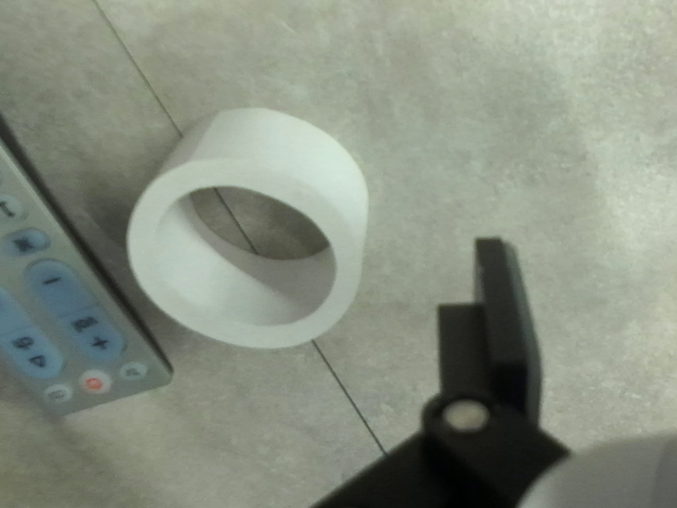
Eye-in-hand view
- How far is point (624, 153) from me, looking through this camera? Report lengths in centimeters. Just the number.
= 24.5
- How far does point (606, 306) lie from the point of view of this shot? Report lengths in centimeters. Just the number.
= 27.4
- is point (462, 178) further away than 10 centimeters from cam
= Yes.
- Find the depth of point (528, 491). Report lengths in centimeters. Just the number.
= 9.0
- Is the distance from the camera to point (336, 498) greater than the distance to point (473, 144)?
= No.
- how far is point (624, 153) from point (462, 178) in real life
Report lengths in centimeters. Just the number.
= 5.3
